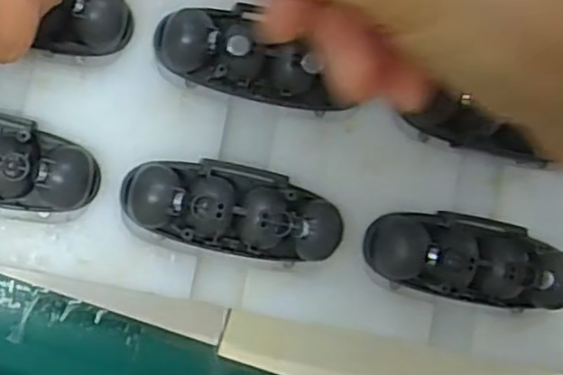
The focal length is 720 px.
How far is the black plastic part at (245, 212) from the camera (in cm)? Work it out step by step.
Edges: (121, 186), (342, 233)
True size ~ 6.5 cm
Size in pixels = sqrt((342 - 121)**2 + (233 - 186)**2) = 226 px
Distance from the camera = focal length * true size / size in pixels = 720 * 6.5 / 226 = 20.7 cm
